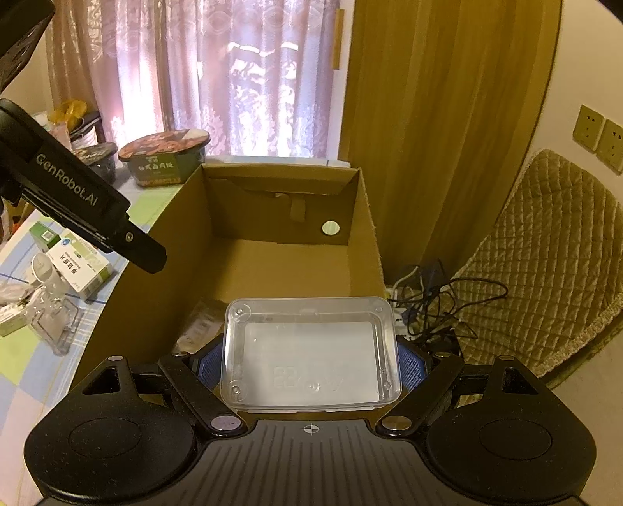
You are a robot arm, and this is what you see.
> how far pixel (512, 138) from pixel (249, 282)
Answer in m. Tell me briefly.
The distance from pixel (512, 138) to pixel (249, 282) is 0.703 meters.
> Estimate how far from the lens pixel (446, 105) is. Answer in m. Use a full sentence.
From the viewpoint of this photo, pixel (446, 105) is 0.532 meters away.
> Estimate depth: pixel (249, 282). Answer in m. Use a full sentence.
The distance from the camera to pixel (249, 282) comes out to 0.383 meters.
